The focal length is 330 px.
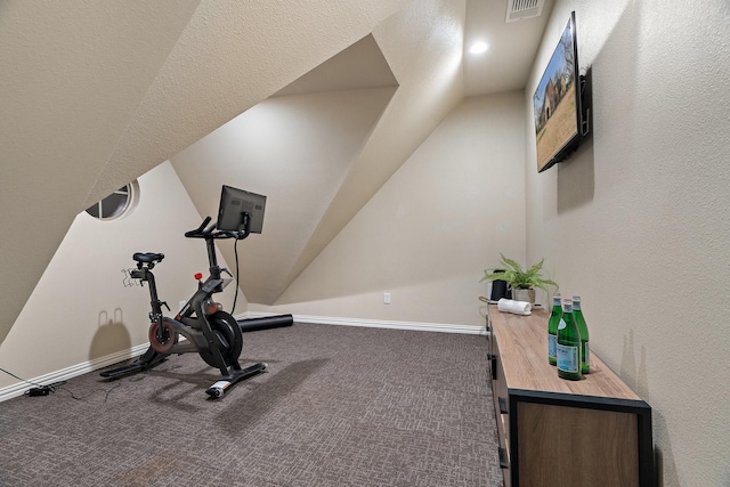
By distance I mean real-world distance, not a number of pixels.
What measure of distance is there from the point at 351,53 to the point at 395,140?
1.19 m

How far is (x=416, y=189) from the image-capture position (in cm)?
403

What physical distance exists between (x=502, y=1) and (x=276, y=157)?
2.20 meters

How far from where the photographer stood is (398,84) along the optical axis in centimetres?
258

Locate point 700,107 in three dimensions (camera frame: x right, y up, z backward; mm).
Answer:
(806, 326, -802)

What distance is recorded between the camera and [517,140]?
12.2ft

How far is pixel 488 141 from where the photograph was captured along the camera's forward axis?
3.79 metres

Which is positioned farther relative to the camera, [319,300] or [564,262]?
[319,300]

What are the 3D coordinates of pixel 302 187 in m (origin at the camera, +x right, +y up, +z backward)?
(-0.62, 0.56, -3.35)

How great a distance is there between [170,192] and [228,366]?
2.05m

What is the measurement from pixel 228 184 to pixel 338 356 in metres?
2.11

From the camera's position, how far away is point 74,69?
106 cm

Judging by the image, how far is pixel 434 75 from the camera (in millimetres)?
2857

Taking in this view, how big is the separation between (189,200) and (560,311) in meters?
3.80

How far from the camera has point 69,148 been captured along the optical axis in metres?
1.26

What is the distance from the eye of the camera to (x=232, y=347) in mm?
2611

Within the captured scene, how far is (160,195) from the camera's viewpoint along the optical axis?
3459mm

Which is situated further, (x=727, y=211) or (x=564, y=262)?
(x=564, y=262)

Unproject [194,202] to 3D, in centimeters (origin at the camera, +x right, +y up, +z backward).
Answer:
(-196, 47, -384)

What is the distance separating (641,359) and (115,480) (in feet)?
7.13

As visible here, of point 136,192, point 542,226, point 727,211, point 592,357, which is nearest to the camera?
point 727,211

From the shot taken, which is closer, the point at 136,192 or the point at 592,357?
the point at 592,357

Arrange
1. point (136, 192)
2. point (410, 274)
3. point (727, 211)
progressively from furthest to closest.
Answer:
point (410, 274), point (136, 192), point (727, 211)
